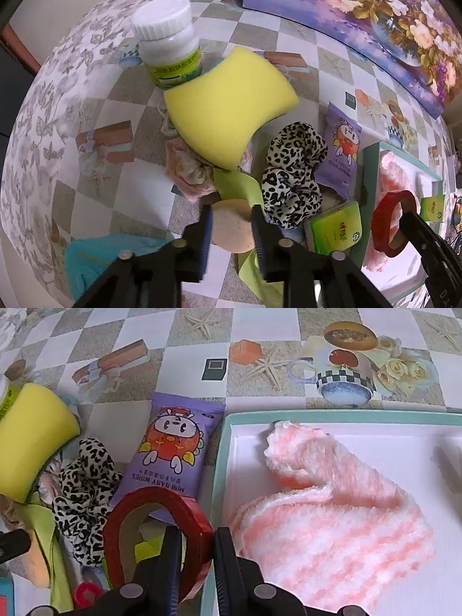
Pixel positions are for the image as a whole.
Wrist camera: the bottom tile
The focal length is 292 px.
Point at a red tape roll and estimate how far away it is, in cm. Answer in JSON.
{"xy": [141, 508], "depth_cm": 13.2}
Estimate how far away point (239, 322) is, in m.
0.268
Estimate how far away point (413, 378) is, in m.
0.195
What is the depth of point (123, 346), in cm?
30.2
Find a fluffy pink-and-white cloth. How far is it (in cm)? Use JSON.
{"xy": [321, 532], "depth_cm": 14.1}
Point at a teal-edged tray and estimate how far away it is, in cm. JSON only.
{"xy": [222, 466], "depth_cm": 19.1}
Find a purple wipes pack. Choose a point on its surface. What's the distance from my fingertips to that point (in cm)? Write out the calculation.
Where the fingertips would meet: pixel (195, 538), depth ≈ 12.9 cm
Purple wipes pack: pixel (170, 451), depth ≈ 21.5 cm
Forward = object depth - fingertip depth = 21.5 - 12.9 = 8.6 cm
Right of the fingertips ≈ -1.8 cm
Down from the fingertips ≈ -4.1 cm
Total distance = √(forward² + right² + down²) = √(8.6² + (-1.8)² + (-4.1)²) = 9.7 cm
